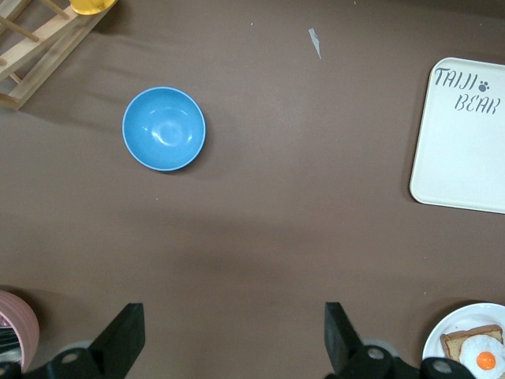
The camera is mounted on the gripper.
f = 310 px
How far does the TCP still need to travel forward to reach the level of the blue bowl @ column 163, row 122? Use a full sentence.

Along the gripper's pointing direction, the blue bowl @ column 163, row 122 lies ahead of the fingertips by 37.9 centimeters.

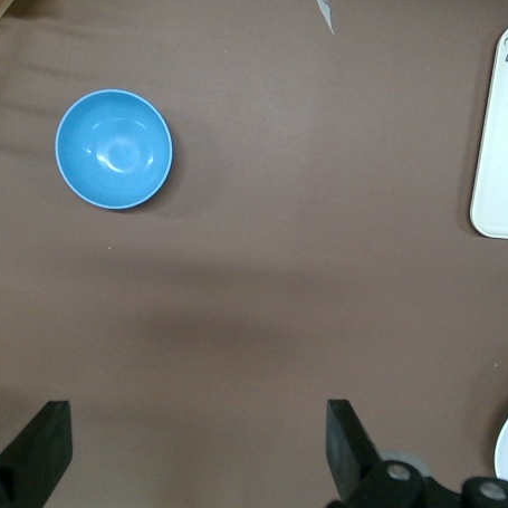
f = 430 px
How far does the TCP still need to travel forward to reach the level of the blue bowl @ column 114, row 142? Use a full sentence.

Along the gripper's pointing direction, the blue bowl @ column 114, row 142 lies ahead of the fingertips by 38.0 centimeters.

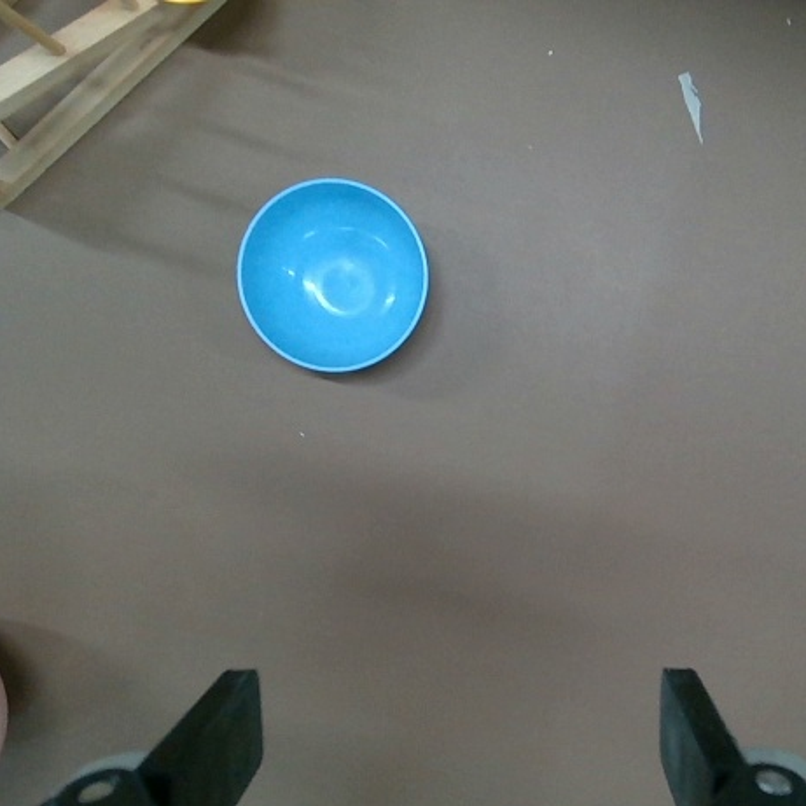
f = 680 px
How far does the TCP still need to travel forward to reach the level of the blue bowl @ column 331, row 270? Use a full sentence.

Along the gripper's pointing direction, the blue bowl @ column 331, row 270 lies ahead of the fingertips by 36.3 centimeters.

